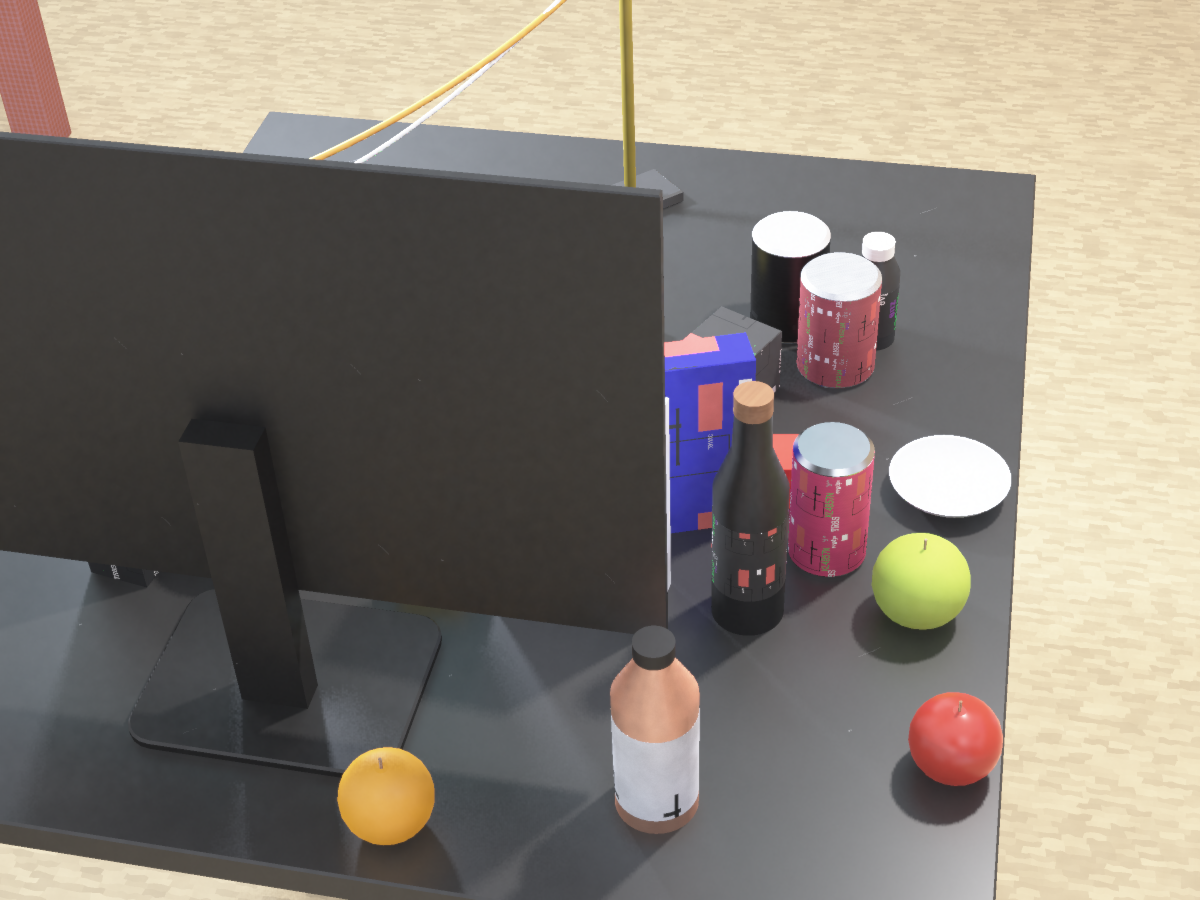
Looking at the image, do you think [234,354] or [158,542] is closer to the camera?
[234,354]

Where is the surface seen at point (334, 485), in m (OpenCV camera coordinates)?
(-0.189, 0.025, 1.295)

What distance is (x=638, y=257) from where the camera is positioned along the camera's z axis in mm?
1108

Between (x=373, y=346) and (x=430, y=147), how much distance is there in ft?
2.98

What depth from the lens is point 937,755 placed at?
52.29 inches

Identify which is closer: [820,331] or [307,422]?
[307,422]

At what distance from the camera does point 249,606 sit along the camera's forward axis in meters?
1.36

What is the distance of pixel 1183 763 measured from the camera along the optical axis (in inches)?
96.45

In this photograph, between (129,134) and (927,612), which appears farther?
(129,134)

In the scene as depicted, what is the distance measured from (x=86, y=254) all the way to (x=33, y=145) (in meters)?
0.08

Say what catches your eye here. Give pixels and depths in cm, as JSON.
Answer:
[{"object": "bottle", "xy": [750, 520], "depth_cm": 139.9}]

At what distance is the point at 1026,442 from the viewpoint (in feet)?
9.68

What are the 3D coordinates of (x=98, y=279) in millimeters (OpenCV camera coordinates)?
(-334, -114, 1212)

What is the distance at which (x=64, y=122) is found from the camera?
3731 millimetres

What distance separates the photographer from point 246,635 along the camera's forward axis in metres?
1.38

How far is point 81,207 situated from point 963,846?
76.0 centimetres

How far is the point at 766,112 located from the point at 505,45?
206.2 cm

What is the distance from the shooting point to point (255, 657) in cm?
140.0
